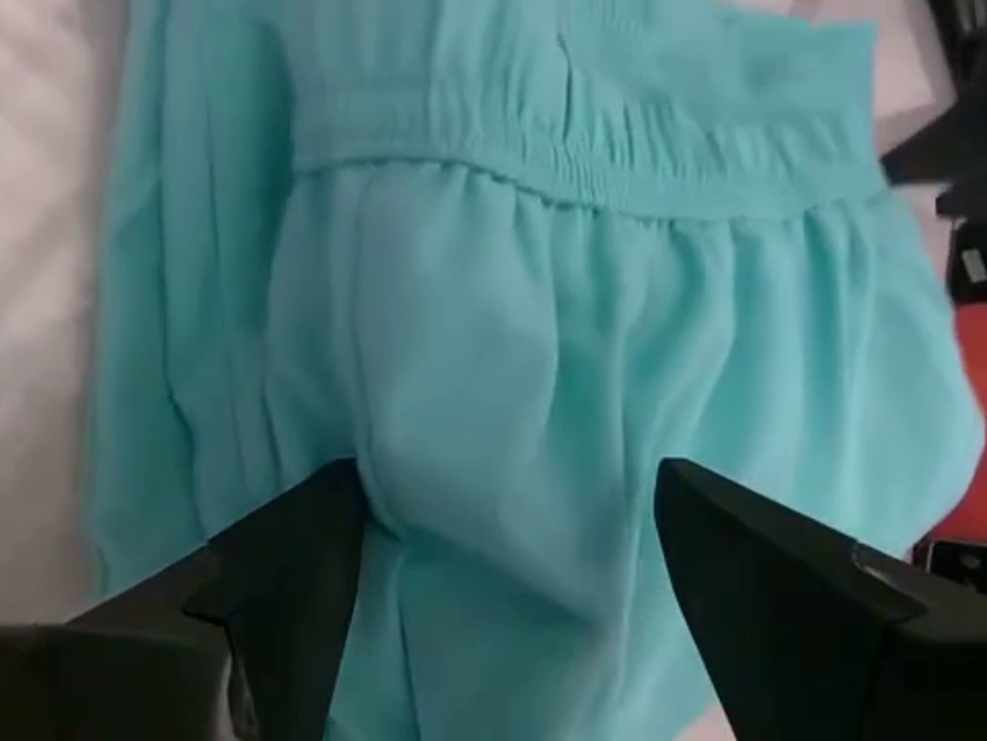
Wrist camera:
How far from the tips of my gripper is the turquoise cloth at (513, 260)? Around 0.040 metres to the turquoise cloth at (513, 260).
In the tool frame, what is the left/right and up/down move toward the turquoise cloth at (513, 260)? Shift 0.001 metres right and 0.035 metres up.
